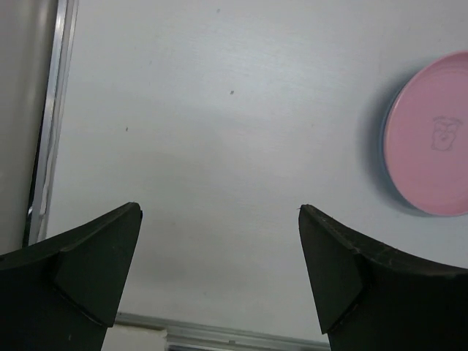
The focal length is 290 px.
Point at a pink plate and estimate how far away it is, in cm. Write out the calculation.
Pixel: (426, 128)
Edge pixels: (425, 68), (425, 211)
Apparent size = 211 − 68 = 143 px
True size ≈ 17.7 cm
Distance from the camera = focal length × true size ÷ apparent size = 290 × 17.7 ÷ 143 = 35.9 cm
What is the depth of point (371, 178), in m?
0.38
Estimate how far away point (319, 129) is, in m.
0.36
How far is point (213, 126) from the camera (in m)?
0.35
